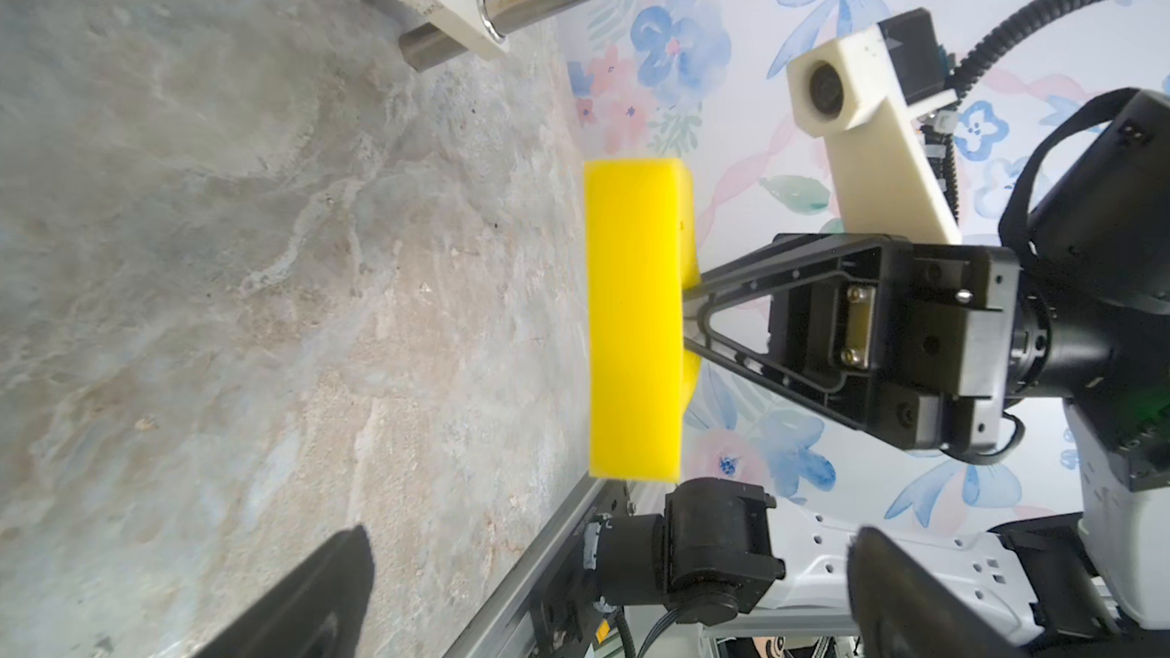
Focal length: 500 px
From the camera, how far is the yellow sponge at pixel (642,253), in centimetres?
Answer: 13.2
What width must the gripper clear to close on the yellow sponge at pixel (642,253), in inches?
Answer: 1.0
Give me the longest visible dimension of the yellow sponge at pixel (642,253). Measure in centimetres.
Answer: 8.3
